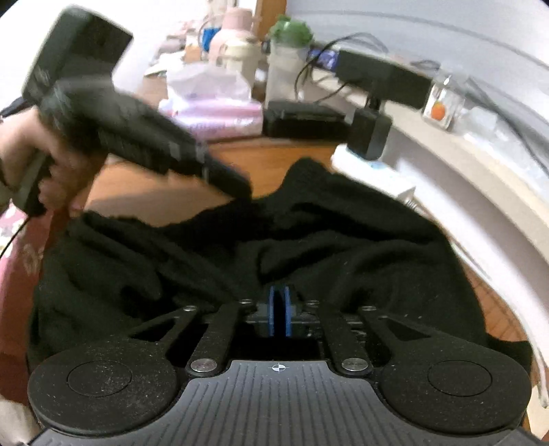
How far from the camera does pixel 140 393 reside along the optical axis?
0.140ft

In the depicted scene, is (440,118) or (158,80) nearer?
(440,118)

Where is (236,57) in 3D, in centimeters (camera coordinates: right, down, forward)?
(-10.1, -39.3, 48.5)

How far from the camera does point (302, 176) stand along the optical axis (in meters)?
0.209

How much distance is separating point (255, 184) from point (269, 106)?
0.569 ft

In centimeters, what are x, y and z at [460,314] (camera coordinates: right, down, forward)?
(13.2, 6.3, 14.7)

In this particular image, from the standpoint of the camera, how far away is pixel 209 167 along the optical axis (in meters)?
0.161

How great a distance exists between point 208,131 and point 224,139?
0.116ft

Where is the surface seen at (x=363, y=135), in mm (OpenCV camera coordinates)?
(111, -126, 316)

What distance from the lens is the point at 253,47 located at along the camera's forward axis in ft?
1.571

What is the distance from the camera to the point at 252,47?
1.560 feet

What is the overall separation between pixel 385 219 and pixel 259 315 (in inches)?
5.62

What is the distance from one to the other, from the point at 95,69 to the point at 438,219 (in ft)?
1.357

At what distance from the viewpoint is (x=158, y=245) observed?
163 mm

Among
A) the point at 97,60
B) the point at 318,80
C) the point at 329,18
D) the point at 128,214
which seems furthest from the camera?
the point at 329,18

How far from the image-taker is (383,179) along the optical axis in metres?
0.306

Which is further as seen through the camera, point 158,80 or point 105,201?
point 158,80

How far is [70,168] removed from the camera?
139 mm

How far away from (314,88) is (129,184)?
38.9 centimetres

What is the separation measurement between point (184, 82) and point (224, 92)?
0.215 feet

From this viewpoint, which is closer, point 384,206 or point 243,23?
point 384,206

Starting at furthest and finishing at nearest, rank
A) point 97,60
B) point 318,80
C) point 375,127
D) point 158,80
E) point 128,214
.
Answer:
point 158,80
point 318,80
point 375,127
point 128,214
point 97,60

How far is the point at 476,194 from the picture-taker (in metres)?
0.246
